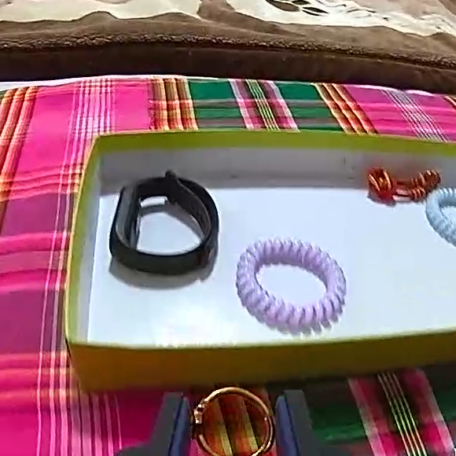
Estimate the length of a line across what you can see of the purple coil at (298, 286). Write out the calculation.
Physical size ≈ 5.3 cm
Opposite edges: (236, 278), (345, 293)
Apparent size = √((345 − 236)² + (293 − 278)²) = 110 px
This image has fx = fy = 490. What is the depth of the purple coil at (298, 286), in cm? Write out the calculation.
Distance = focal length × physical size / apparent size = 490 × 5.3 / 110 = 23.6 cm
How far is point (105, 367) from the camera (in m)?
0.18
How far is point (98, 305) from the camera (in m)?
0.22
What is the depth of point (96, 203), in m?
0.26
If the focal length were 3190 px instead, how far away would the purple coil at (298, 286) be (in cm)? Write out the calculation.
Distance = focal length × physical size / apparent size = 3190 × 5.3 / 110 = 153.7 cm
